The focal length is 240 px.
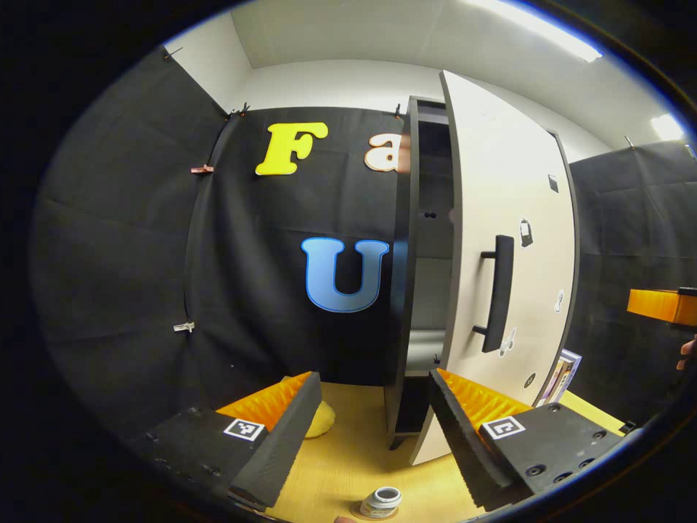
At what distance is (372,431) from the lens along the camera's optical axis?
1.708 feet

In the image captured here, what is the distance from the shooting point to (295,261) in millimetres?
870

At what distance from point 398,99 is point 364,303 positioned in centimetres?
117.0

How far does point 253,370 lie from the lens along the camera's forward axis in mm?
870

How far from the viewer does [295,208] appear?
876 mm

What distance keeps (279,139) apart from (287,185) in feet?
0.91

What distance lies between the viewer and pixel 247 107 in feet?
2.86

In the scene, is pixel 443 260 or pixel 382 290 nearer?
pixel 443 260

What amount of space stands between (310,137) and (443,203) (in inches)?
26.18

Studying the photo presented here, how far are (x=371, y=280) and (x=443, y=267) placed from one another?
29.1 cm

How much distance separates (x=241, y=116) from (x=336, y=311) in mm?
1177

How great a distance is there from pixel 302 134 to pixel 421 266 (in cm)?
82.7

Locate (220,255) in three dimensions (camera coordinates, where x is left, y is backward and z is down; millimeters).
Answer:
(537, -866, -30)

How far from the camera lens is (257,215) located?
87.3cm

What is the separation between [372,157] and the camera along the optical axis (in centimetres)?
89.5

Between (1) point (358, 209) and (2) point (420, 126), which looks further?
(1) point (358, 209)

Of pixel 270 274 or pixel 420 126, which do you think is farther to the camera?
pixel 270 274

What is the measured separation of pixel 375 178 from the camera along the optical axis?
887 mm

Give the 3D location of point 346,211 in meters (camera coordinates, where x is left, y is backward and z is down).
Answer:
(0.009, -0.879, -0.221)

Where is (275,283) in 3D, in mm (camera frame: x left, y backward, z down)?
(285, -869, 97)

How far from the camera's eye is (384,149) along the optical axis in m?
0.90

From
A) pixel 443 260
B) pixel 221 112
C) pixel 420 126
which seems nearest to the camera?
pixel 420 126

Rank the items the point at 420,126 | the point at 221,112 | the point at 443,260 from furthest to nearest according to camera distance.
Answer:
the point at 221,112 → the point at 443,260 → the point at 420,126
